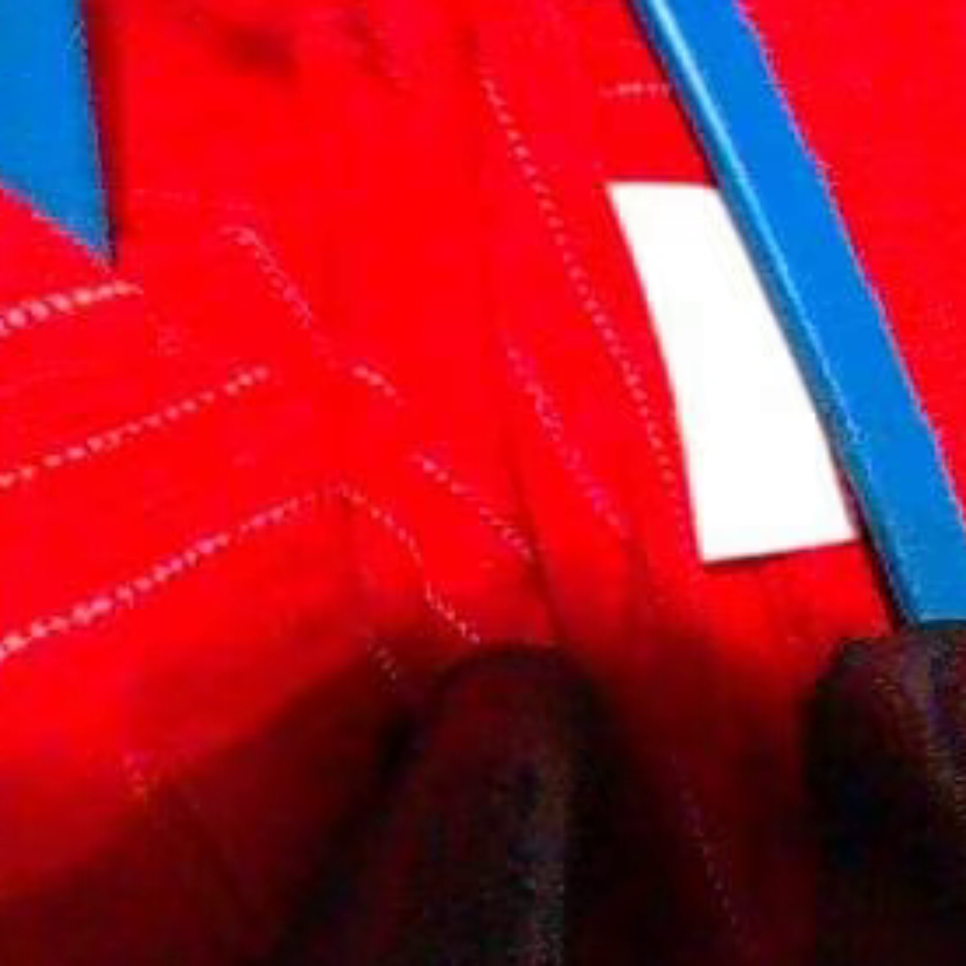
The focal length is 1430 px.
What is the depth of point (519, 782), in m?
0.078
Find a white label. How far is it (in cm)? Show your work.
Location: (757, 460)
Endpoints: (689, 187), (779, 550)
Size in pixels = sqrt((779 - 689)^2 + (550 - 187)^2) = 374 px
Real size: about 2.9 cm
Depth = focal length * real size / size in pixels = 1430 * 2.9 / 374 = 11.1 cm
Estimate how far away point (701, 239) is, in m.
0.108
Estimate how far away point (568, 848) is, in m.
0.075
